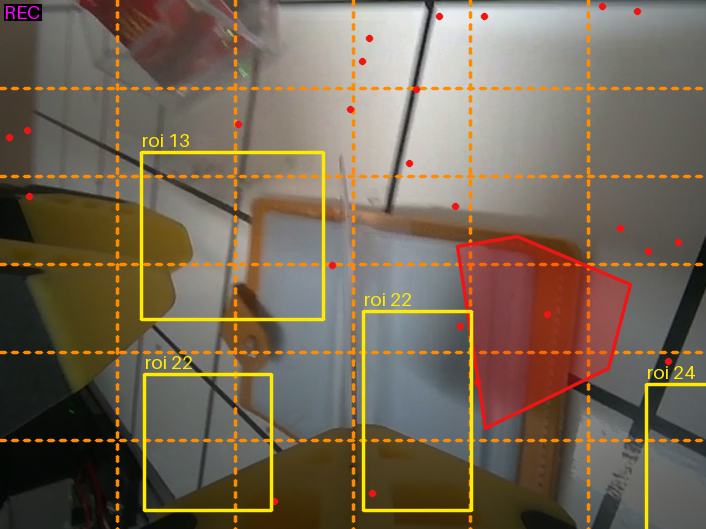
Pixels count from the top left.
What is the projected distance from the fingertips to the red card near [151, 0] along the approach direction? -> That'd be 19.5 cm.
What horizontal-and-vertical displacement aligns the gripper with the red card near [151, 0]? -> Move 9.0 cm to the left and 7.4 cm up.
